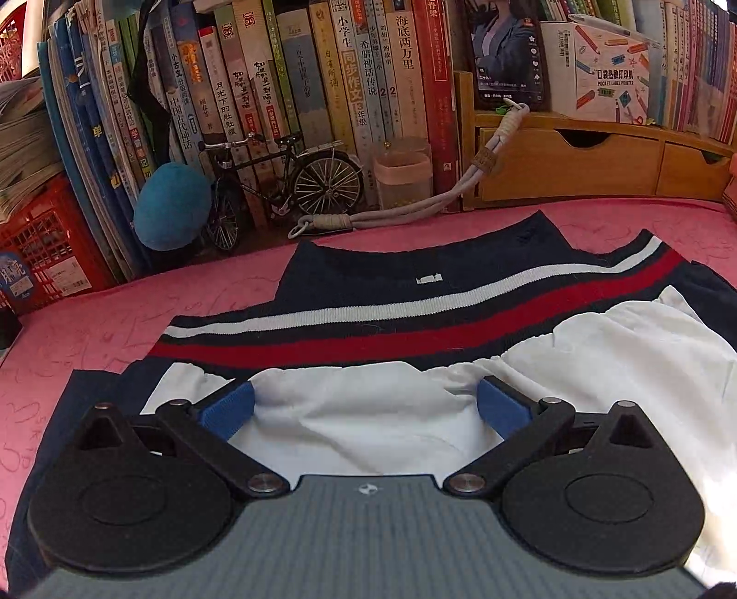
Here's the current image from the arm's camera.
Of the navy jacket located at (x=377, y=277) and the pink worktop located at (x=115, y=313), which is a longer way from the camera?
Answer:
pink worktop
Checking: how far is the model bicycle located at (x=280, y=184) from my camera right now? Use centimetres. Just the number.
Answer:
29.0
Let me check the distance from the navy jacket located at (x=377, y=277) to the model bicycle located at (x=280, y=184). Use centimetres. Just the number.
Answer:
15.5
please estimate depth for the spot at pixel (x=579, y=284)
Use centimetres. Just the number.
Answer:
15.0
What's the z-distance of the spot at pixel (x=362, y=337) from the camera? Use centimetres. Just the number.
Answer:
16.0
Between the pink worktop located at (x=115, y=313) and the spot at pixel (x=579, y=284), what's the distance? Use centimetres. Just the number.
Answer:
35.5
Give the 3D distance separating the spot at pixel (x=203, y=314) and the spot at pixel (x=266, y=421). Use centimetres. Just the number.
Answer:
14.7
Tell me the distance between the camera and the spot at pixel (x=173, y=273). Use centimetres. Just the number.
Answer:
28.5
